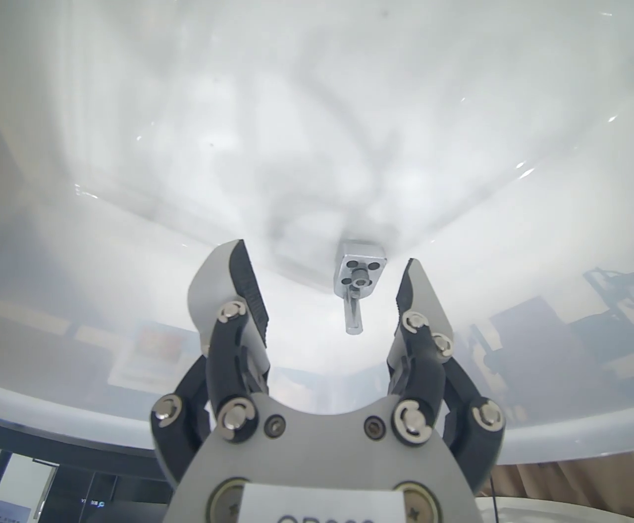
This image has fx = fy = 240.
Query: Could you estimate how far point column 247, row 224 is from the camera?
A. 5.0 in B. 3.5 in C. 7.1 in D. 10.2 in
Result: A.
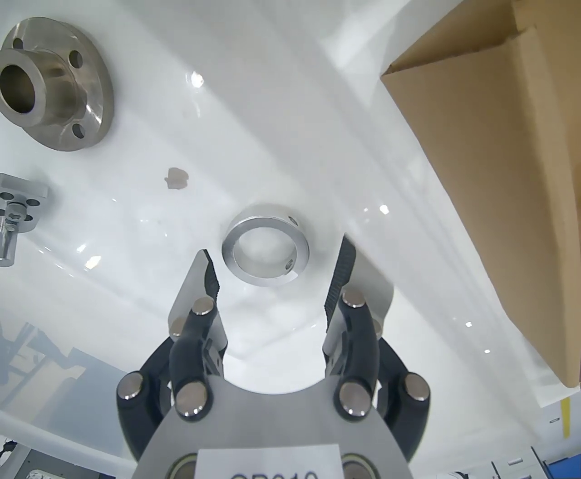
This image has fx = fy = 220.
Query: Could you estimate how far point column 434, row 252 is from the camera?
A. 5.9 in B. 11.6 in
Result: A.
